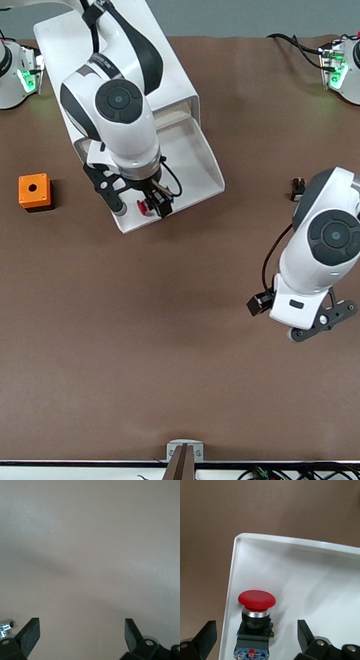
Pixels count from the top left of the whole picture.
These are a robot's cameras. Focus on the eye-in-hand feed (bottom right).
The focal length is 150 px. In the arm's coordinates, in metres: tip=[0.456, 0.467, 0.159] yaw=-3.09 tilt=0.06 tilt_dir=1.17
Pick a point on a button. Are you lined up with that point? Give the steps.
Button: at (256, 619)
Spot straight below the gripper: (256, 623)
Error right in the image ≈ 0.001 m
Error up in the image ≈ 0.015 m
Image right, in the arm's axes = (cos(yaw), sin(yaw)) = (cos(-3.09), sin(-3.09)) = (-0.999, -0.052)
Image up, in the arm's axes = (-sin(yaw), cos(yaw)) = (0.052, -0.999)
Move = error right * image right + error up * image up = 0.001 * (-0.999, -0.052) + 0.015 * (0.052, -0.999) = (0.000, -0.015) m
Goal = tip + move = (0.456, 0.467) + (0.000, -0.015) = (0.456, 0.452) m
Length of the move = sqrt(0.000^2 + (-0.015)^2) = 0.015 m
Lined up (within 0.02 m)? 0.015 < 0.02, so yes
